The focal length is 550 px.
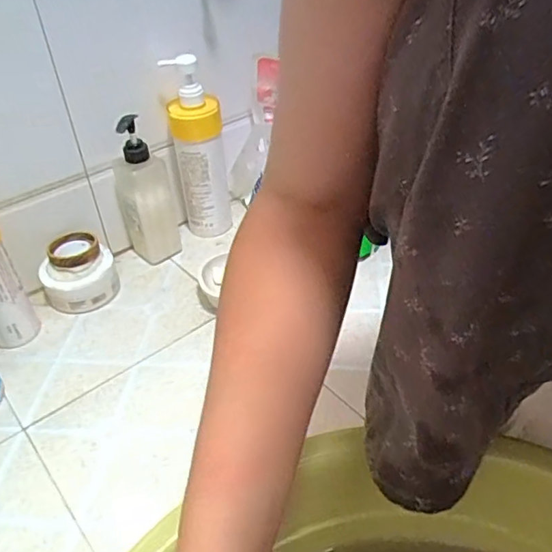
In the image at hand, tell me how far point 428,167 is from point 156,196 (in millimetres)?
664

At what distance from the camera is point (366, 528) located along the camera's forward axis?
0.420 meters

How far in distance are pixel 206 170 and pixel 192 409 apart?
0.388m

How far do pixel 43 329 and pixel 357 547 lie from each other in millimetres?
543

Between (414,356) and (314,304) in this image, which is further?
(314,304)

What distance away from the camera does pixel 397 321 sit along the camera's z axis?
26.8cm

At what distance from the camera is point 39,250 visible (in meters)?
0.803

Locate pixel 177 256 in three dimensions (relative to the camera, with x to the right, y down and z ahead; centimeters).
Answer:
(-16.1, -3.1, 89.0)

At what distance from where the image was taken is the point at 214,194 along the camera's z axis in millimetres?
891

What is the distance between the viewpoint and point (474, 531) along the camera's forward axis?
0.413m

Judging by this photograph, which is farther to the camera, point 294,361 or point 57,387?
point 57,387

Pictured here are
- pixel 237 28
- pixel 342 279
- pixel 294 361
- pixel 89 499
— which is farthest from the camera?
pixel 237 28

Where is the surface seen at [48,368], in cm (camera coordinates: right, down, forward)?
(-29.1, 11.8, 69.7)

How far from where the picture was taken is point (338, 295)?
1.052 feet

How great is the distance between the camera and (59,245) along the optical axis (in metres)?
0.805

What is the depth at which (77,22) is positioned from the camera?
88.6cm

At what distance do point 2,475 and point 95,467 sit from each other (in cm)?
9.8

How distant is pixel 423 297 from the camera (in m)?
0.232

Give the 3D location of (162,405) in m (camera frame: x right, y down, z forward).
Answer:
(-0.137, 0.157, 0.659)

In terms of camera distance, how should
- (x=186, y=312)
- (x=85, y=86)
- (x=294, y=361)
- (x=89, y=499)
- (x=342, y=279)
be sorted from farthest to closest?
1. (x=85, y=86)
2. (x=186, y=312)
3. (x=89, y=499)
4. (x=342, y=279)
5. (x=294, y=361)

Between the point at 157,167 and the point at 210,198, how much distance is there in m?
0.115

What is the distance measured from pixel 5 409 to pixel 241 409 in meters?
0.499

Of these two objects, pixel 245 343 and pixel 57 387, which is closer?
pixel 245 343
